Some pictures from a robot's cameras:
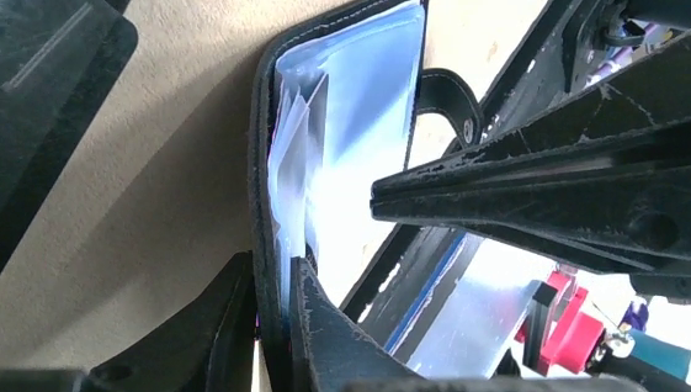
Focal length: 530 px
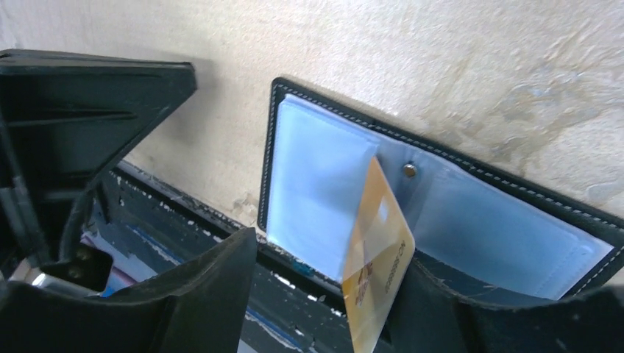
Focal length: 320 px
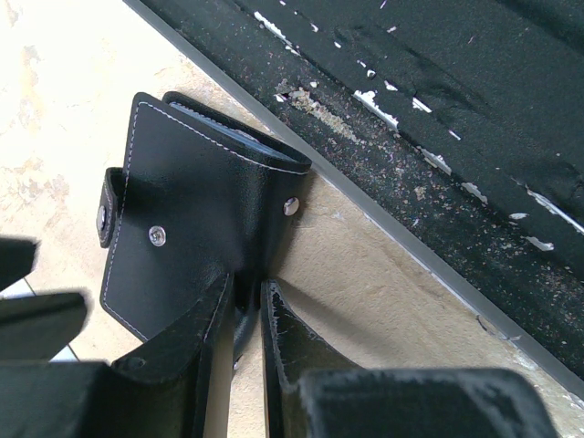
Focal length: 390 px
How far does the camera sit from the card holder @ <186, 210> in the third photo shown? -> It's about 14.6 centimeters away.
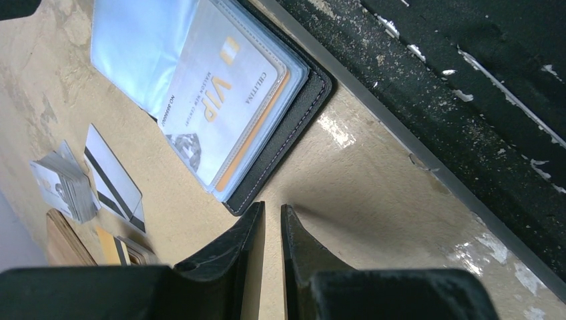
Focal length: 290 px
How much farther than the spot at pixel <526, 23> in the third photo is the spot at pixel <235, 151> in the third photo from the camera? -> I'd say 3.2 centimeters.
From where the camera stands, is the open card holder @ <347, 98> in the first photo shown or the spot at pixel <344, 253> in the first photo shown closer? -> The nearer one is the open card holder @ <347, 98> in the first photo shown.
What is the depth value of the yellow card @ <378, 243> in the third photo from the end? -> Approximately 12.6 centimeters.
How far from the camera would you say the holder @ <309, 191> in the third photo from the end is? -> The depth is 18.1 centimeters.
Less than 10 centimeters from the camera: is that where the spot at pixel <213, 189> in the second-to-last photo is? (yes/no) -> no
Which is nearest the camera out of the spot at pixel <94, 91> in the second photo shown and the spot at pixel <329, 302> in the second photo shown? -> I'd say the spot at pixel <94, 91> in the second photo shown.
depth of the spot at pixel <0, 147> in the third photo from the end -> Approximately 13.1 centimeters.
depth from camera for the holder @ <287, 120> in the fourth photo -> Roughly 13.2 centimeters.
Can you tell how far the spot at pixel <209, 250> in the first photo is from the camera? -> About 15.8 centimeters from the camera.
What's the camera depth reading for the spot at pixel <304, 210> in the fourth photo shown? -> 15.1 centimeters or so.
